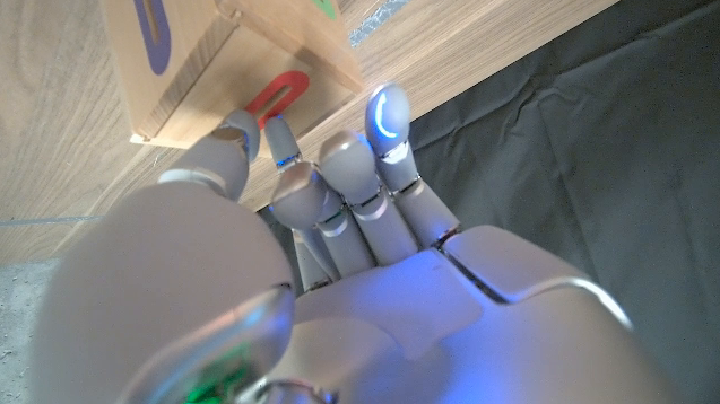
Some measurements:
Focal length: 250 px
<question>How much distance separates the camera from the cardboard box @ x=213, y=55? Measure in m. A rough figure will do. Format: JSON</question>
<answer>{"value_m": 0.09}</answer>
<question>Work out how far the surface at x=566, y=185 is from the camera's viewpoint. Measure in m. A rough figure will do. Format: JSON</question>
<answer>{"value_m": 0.39}</answer>
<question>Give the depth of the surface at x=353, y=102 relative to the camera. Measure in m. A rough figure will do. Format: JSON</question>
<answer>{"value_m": 0.34}</answer>
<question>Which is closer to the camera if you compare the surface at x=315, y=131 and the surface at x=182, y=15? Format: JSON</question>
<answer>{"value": "surface at x=182, y=15"}</answer>
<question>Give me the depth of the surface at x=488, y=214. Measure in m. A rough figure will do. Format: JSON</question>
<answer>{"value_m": 0.44}</answer>
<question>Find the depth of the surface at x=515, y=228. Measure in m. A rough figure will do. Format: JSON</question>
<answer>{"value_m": 0.42}</answer>
